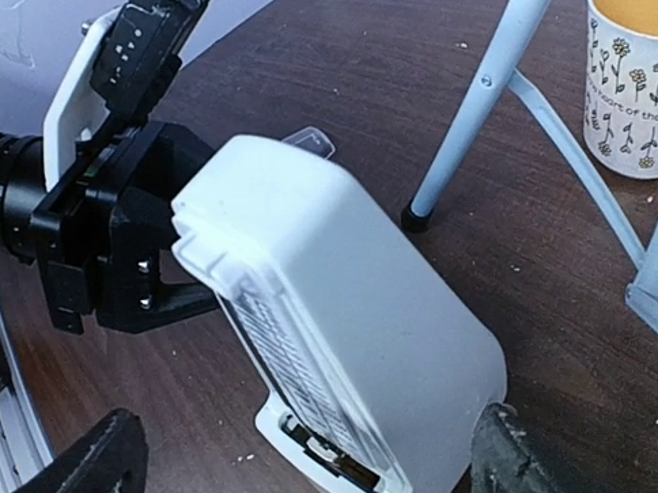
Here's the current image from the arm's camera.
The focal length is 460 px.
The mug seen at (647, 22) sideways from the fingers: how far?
24 cm to the right, more or less.
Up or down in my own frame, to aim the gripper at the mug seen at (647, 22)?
You'd move up.
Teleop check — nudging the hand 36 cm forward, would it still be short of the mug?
no
